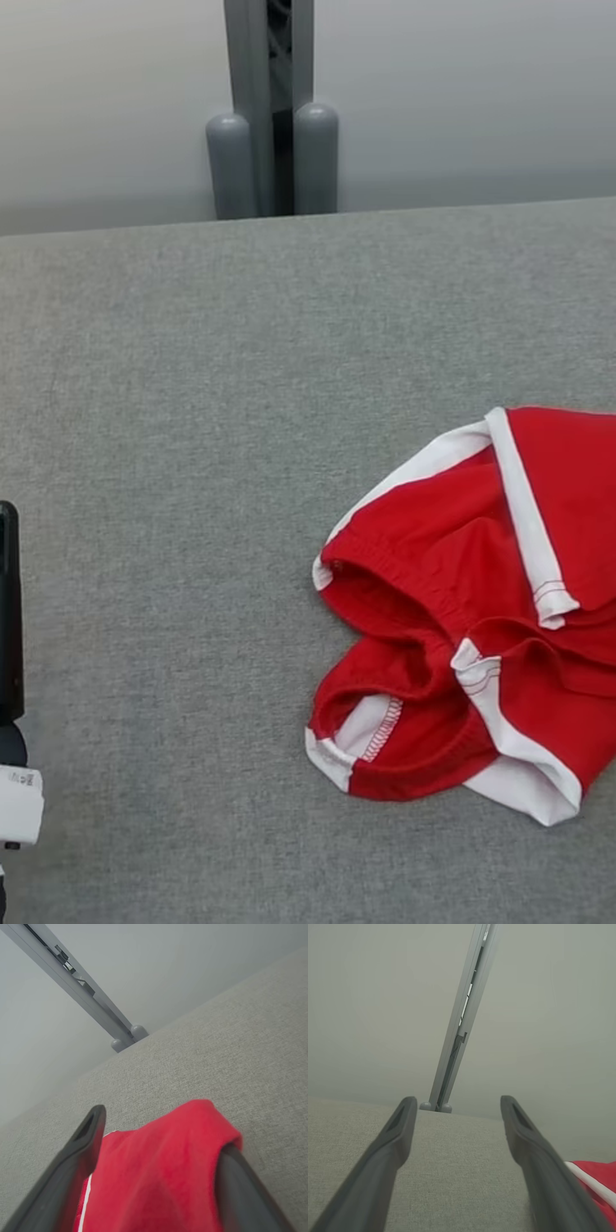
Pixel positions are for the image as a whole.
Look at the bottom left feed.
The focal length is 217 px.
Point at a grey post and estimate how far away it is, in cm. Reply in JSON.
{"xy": [72, 981], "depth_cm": 51.9}
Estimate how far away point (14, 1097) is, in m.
0.832
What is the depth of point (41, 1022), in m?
0.589
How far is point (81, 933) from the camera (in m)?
0.442
